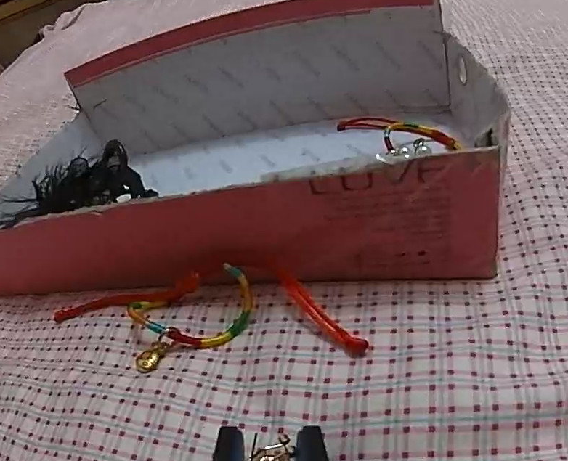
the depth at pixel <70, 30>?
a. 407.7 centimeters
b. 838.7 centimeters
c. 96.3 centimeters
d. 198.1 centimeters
c
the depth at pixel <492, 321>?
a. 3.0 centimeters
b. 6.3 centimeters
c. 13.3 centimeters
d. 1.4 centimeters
c
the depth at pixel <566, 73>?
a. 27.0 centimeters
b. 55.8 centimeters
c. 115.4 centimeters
a
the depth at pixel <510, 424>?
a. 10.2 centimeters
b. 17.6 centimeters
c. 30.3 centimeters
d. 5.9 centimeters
a
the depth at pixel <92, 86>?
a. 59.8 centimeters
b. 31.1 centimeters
b
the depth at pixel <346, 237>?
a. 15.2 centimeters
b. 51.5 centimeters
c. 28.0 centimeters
a
